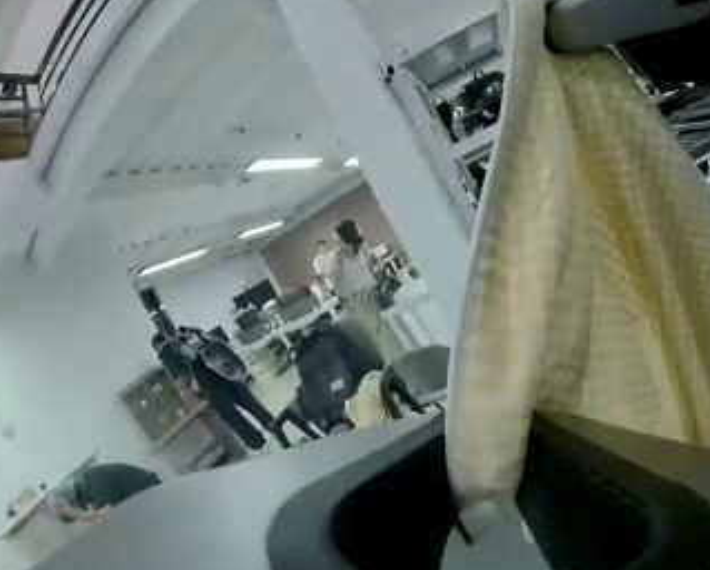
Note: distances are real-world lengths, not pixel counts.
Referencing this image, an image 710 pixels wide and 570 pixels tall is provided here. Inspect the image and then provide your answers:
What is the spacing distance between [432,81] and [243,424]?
3390 mm

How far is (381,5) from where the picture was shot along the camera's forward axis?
2163 millimetres

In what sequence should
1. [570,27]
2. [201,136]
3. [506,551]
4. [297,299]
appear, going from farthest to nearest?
1. [297,299]
2. [201,136]
3. [506,551]
4. [570,27]

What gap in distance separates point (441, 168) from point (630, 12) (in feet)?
3.824

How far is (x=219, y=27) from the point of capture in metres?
1.574

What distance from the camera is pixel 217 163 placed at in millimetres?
3763

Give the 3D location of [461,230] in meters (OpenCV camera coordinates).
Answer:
(0.371, -0.193, 1.144)

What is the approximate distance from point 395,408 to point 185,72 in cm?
242.0

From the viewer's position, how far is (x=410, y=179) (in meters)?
1.148

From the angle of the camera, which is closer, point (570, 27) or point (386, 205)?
point (570, 27)

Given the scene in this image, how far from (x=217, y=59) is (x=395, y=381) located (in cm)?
233.1

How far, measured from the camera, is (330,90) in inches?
45.70

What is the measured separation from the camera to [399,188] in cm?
117.5

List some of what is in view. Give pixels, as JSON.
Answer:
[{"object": "fabric", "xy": [606, 274]}]

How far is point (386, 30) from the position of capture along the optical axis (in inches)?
98.98

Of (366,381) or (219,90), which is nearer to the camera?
(366,381)

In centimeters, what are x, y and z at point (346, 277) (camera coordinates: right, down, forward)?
(-7.5, -6.3, 286.3)

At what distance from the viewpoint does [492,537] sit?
92.1 centimetres
